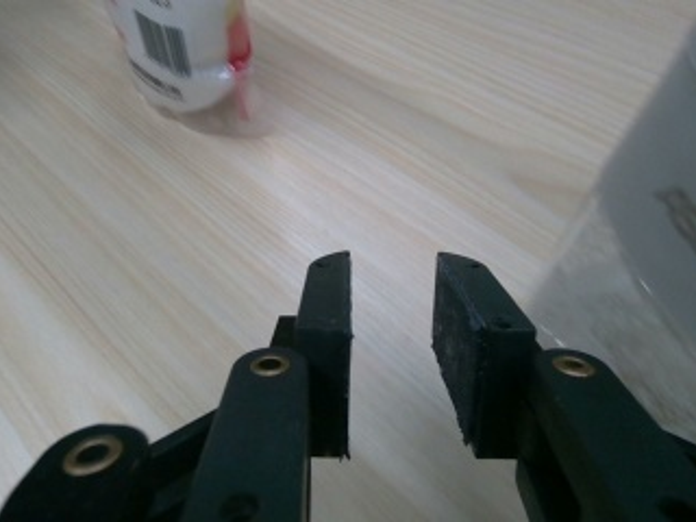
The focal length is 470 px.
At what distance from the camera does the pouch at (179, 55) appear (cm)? around 18.6 cm
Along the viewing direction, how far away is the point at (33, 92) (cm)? around 23.9 cm
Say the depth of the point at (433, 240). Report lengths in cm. around 18.9 cm
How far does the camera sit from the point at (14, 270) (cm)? around 17.7 cm
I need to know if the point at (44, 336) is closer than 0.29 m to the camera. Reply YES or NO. YES
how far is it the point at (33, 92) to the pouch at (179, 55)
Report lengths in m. around 0.106 m
